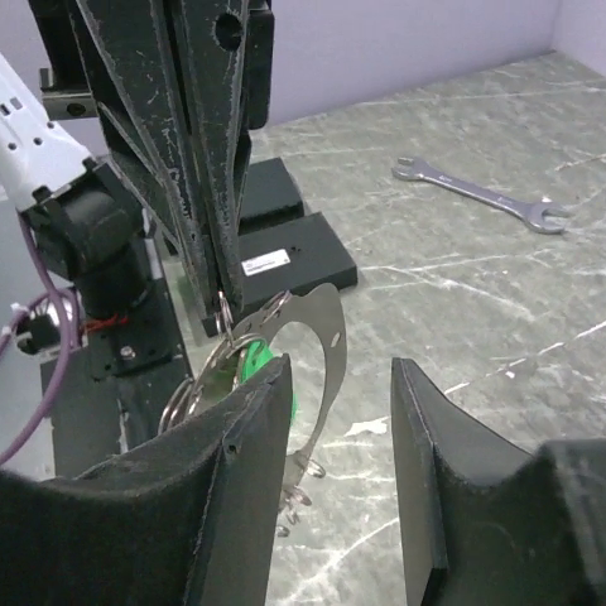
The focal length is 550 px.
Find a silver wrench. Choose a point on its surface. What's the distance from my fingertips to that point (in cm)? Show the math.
Where the fingertips would meet: pixel (342, 369), depth ≈ 14.9 cm
Silver wrench: pixel (410, 169), depth ≈ 69.0 cm
Ahead = object depth - fingertip depth = 69.0 - 14.9 = 54.1 cm
Right of the fingertips ≈ 6.6 cm
Down from the fingertips ≈ -18.3 cm
Total distance = √(ahead² + right² + down²) = √(54.1² + 6.6² + (-18.3)²) = 57.5 cm
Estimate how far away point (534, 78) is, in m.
0.847
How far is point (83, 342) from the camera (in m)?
0.525
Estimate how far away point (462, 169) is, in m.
0.690
